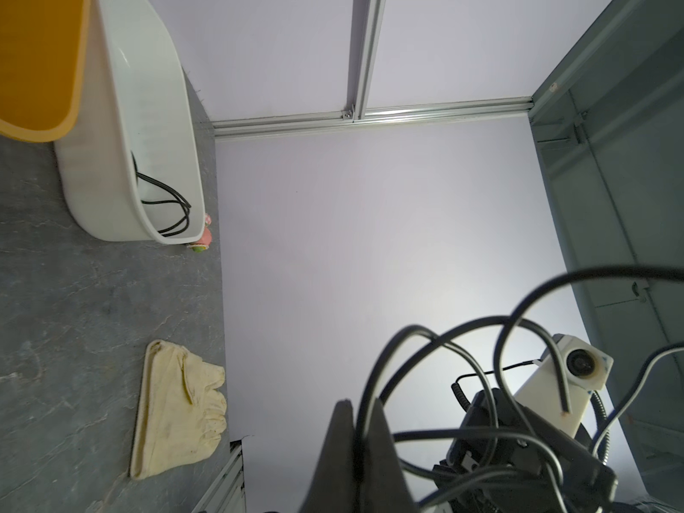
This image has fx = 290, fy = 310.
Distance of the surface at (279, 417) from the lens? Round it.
approximately 0.66 m
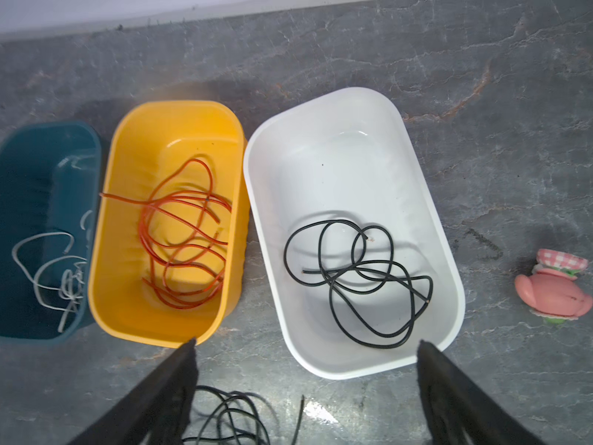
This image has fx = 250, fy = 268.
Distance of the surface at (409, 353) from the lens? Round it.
approximately 0.21 m
